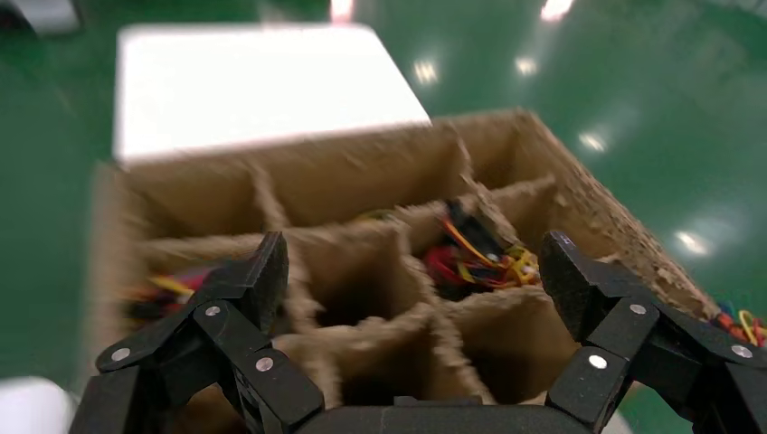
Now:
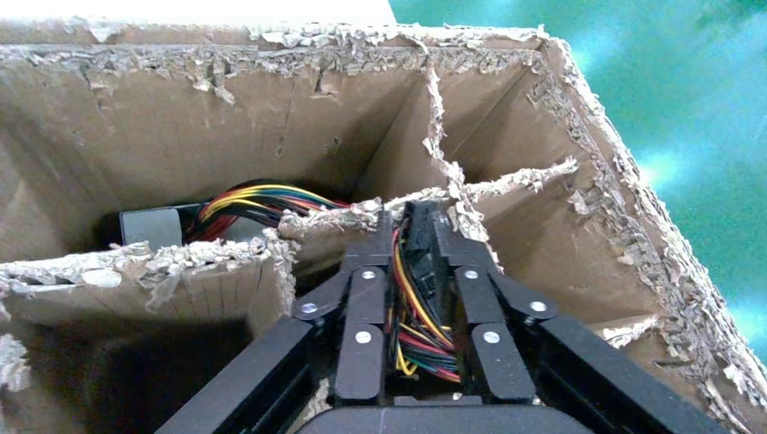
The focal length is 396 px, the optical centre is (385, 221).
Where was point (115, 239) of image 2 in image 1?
hidden
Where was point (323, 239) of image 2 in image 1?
[416, 223]
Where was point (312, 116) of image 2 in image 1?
[398, 173]
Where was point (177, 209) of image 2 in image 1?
hidden
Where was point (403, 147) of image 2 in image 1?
[451, 185]
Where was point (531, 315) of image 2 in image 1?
on the gripper
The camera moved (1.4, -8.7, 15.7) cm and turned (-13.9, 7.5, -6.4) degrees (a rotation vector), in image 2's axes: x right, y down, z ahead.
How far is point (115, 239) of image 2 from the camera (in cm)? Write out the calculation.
Match in image 1: hidden, so can't triangulate
Estimated depth ≈ 25.5 cm
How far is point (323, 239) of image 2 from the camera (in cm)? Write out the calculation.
Match in image 1: (416, 223)
Lens distortion: small
Without the rotation = (416, 223) rotated by (13.9, -7.5, 6.4) degrees = (369, 126)
Shift in y = 126 − 239 = -113 px
Pixels from centre = 126 − 221 = -95 px
Depth = (focal length × move down − pixels from centre × move ahead) / shift = (396 × (-8.7) − (-95) × 15.7) / (-113) = (-3445.2 − (-1491.5)) / (-113) = -1953.7 / (-113) = 17.3 cm
